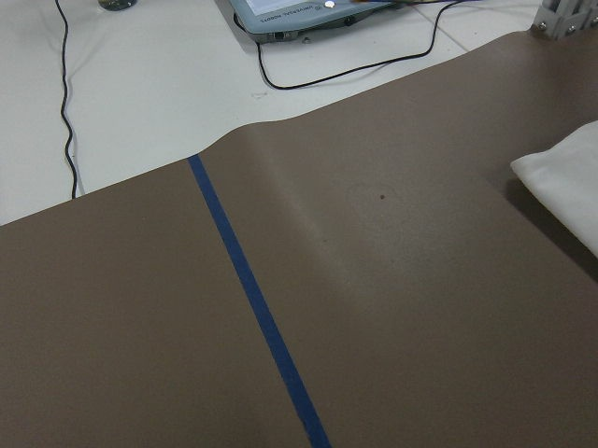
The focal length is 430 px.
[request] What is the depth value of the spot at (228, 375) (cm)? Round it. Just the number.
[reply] 27
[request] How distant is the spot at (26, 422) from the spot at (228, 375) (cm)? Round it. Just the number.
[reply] 12
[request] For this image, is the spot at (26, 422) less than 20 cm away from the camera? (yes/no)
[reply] No
